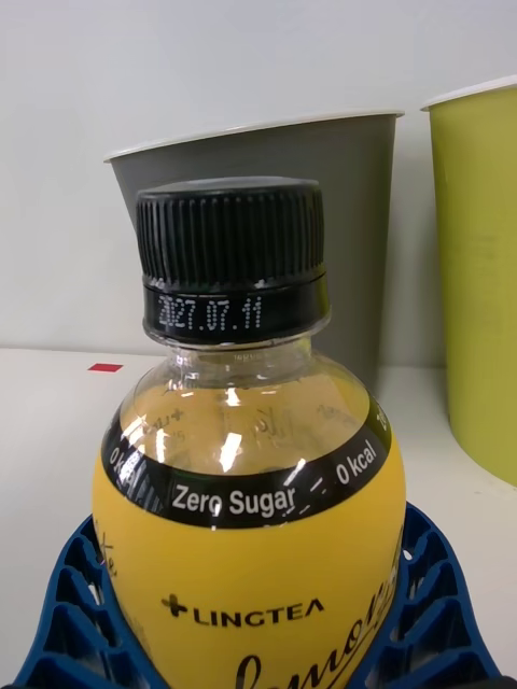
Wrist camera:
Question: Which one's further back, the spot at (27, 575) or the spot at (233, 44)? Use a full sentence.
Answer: Looking at the spot at (27, 575) and the spot at (233, 44), the one further back is the spot at (233, 44).

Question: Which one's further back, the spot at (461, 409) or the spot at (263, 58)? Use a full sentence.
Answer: Looking at the spot at (461, 409) and the spot at (263, 58), the one further back is the spot at (263, 58).

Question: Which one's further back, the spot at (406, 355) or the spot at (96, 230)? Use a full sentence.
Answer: Looking at the spot at (406, 355) and the spot at (96, 230), the one further back is the spot at (96, 230).

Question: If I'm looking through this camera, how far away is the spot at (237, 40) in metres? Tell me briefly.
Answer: The spot at (237, 40) sits 0.364 metres from the camera.

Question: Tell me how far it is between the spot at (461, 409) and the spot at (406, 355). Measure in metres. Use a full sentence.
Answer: A straight line from the spot at (461, 409) to the spot at (406, 355) would be 0.149 metres long.

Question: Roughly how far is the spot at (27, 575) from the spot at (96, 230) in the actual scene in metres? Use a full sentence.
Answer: The 3D distance between the spot at (27, 575) and the spot at (96, 230) comes to 0.381 metres.

